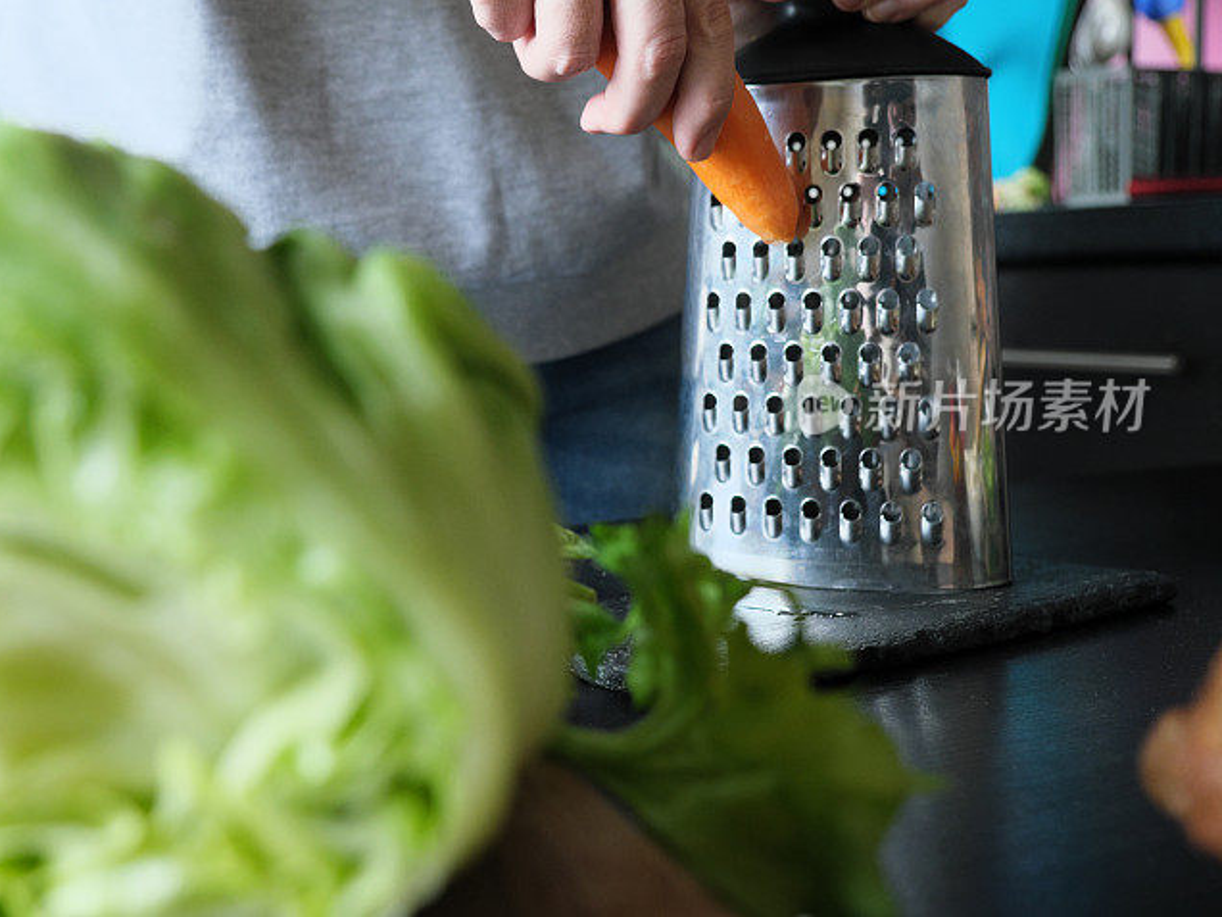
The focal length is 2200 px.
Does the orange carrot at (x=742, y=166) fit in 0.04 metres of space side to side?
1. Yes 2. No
1.
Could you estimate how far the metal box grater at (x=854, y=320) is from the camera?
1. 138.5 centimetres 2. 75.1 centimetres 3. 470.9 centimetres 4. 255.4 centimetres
2.
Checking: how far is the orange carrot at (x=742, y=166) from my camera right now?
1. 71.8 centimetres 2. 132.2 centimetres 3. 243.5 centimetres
1.
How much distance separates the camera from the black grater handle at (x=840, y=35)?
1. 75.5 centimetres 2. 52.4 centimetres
1.
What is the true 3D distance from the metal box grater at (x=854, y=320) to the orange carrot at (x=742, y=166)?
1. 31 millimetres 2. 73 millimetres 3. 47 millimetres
2.
